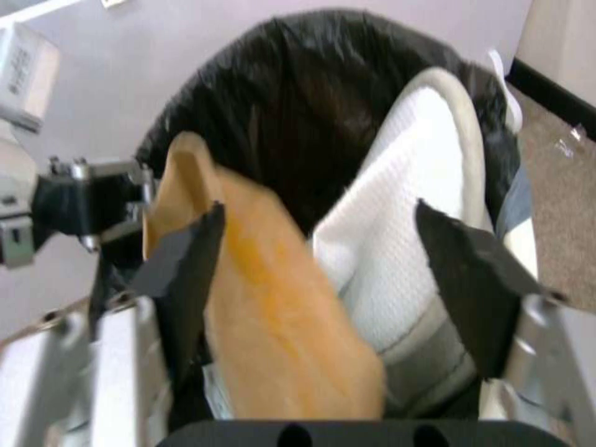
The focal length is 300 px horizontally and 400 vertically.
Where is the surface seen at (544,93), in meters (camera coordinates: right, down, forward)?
(0.607, -0.244, 0.747)

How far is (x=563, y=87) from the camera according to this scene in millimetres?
704

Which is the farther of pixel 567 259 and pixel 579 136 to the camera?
pixel 579 136

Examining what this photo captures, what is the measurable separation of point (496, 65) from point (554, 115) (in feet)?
0.593

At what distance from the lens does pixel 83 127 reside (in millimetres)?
471

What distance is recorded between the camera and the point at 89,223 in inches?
6.45

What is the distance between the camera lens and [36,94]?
169mm

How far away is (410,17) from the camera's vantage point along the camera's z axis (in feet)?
1.915

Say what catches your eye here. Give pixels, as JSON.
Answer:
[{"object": "white slipper", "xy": [403, 248]}, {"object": "brown paper bag", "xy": [274, 298]}]

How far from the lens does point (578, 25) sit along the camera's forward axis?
641 millimetres

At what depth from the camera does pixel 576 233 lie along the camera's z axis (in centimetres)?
59.3

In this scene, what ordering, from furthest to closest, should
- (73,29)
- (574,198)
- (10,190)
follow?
1. (574,198)
2. (73,29)
3. (10,190)

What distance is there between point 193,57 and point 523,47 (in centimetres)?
79.0

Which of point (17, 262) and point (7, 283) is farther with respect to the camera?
point (7, 283)

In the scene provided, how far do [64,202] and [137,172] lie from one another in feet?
0.150

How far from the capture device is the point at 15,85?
16.1 cm

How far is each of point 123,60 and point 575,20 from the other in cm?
87.8

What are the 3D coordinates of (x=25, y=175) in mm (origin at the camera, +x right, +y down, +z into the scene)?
(-147, -20, 161)
